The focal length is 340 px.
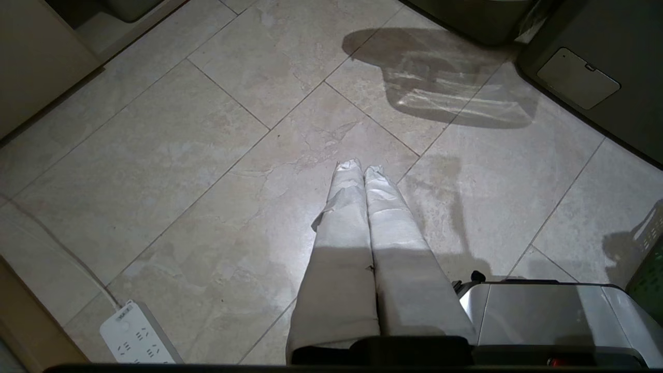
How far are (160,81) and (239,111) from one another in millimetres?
236

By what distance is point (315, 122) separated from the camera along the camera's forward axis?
88.3cm

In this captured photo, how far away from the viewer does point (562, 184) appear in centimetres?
84.9

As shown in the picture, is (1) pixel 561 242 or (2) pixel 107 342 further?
(1) pixel 561 242

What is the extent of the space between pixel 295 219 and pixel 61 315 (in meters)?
0.556

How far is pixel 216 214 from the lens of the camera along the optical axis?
0.799 m

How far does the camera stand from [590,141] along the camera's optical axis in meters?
0.886

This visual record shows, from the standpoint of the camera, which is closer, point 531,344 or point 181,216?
point 531,344

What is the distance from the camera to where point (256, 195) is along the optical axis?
0.818m

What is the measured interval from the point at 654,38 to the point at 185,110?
3.469 feet

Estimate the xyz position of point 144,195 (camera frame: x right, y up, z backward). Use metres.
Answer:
(-0.455, -0.010, -0.806)

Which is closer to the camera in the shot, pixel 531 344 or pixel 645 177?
pixel 531 344

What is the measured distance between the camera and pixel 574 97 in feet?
2.843

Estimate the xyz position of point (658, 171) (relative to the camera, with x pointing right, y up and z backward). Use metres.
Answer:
(0.855, 0.052, -0.865)

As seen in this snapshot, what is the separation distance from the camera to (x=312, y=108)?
895 mm

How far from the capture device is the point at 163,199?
2.639ft

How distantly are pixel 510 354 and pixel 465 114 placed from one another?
2.013 ft

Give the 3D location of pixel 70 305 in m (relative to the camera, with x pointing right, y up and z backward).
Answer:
(-0.581, -0.254, -0.734)

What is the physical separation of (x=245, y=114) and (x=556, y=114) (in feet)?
2.770

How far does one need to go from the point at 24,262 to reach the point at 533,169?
1.249 metres

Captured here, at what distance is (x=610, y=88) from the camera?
2.584ft

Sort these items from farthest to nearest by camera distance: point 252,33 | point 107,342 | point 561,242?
1. point 252,33
2. point 561,242
3. point 107,342

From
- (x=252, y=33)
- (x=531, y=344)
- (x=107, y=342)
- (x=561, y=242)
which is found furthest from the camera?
(x=252, y=33)
